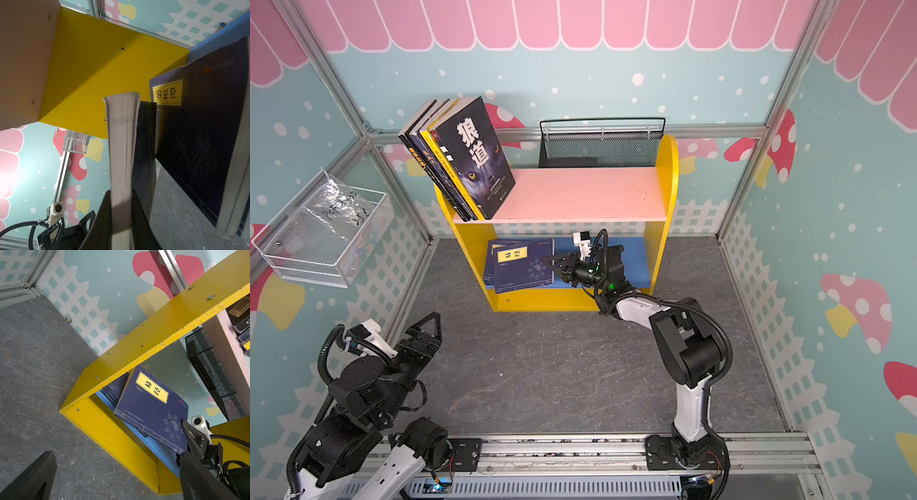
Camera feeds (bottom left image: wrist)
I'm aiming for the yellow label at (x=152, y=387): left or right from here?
right
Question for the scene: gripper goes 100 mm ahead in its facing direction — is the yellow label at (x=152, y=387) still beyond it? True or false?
true
